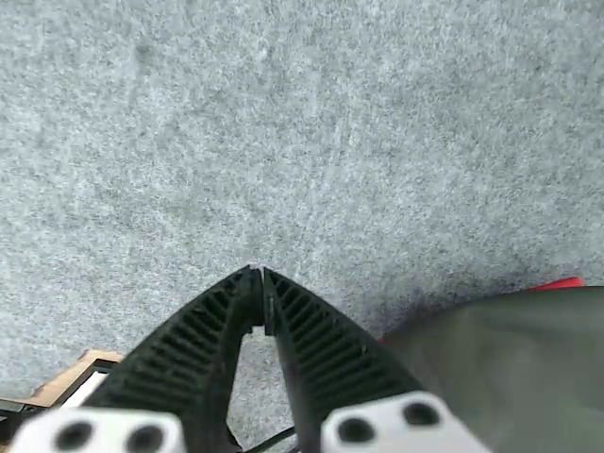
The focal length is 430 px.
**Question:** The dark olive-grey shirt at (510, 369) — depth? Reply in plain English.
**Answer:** 25.6cm, roughly.

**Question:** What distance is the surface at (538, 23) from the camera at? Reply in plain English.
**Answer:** The camera is 19.1cm from the surface at (538, 23).

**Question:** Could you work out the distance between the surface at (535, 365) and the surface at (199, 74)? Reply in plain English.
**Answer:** Best guess: 24.8cm.

